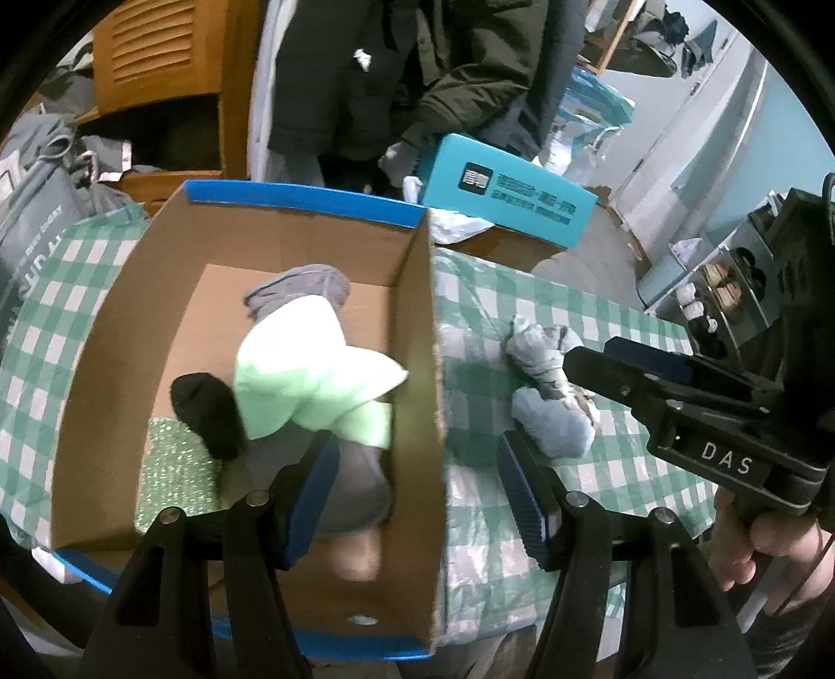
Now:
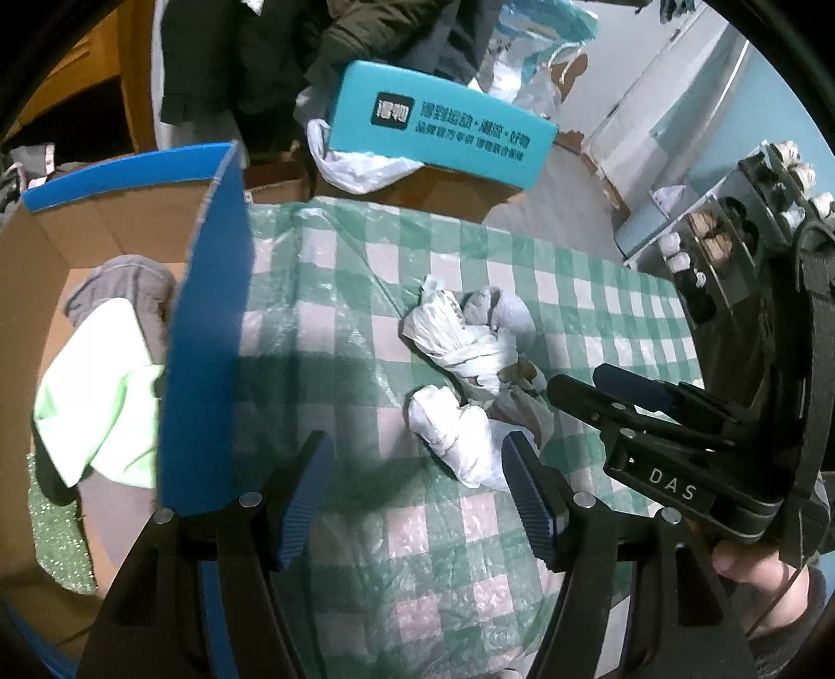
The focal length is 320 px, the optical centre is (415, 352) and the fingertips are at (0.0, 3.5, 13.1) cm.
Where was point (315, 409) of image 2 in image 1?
[457, 395]
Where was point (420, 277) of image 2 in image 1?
[511, 314]
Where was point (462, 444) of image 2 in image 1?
[548, 425]
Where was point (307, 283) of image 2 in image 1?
[444, 310]
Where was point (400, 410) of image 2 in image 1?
[505, 403]
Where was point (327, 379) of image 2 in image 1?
[463, 377]
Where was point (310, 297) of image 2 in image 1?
[447, 320]
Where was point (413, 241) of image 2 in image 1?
[505, 289]
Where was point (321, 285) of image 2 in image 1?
[453, 313]
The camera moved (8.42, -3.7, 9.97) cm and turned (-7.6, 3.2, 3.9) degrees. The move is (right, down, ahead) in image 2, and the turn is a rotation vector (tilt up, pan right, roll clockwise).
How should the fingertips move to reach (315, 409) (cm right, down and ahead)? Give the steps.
Same point in image 1: (457, 395)
Lens distortion: small
With the camera's turn undone = (457, 395) rotated by (7.6, -3.2, -3.9) degrees = (440, 350)
Disparity in x = 440 - 315 = 125 px
Pixels from centre = 440 - 415 = 25 px
Depth = (focal length * move right - pixels from centre * move ahead) / disparity = (320 * 8.42 - 25 * 9.97) / 125 = (2694.4 - 249.25) / 125 = 2445.15 / 125 = 19.6 cm
Right of the camera: about -6.4 cm
Down from the camera: about 3.6 cm
From the fingertips = (right, down, depth) - fingertips = (-6.4, 3.6, 19.6) - (0.0, 3.5, 13.1) = (-6.4, 0.1, 6.5) cm
If I closed now, would that point be between the fingertips? no
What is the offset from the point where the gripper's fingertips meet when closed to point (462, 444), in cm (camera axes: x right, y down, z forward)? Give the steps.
Same point in image 1: (548, 425)
Lens distortion: small
With the camera's turn undone = (548, 425) rotated by (7.6, -3.2, -3.9) degrees = (528, 372)
Disparity in y = 372 - 444 = -72 px
Pixels from centre = 372 - 352 = 20 px
Depth = (focal length * move down - pixels from centre * move ahead) / disparity = (320 * (-3.7) - 20 * 9.97) / (-72) = (-1184 - 199.4) / (-72) = -1383.4 / (-72) = 19.2 cm
Right of the camera: about 2.9 cm
Down from the camera: about 5.7 cm
From the fingertips = (right, down, depth) - fingertips = (2.9, 5.7, 19.2) - (0.0, 3.5, 13.1) = (2.9, 2.2, 6.1) cm
If I closed now, would that point be between the fingertips? no
